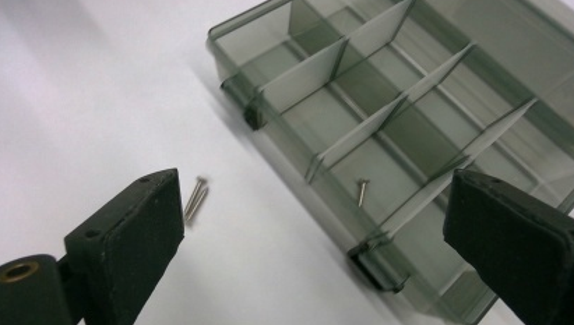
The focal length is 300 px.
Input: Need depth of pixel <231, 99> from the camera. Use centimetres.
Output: 17.2 cm.
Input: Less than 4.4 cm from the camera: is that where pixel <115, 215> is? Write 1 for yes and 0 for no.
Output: 0
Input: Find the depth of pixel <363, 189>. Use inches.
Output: 7.2 in.
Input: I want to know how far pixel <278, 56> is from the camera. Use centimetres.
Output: 21.6 cm.
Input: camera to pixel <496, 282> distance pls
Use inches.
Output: 3.0 in.
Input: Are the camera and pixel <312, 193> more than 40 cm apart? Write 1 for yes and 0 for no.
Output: 0
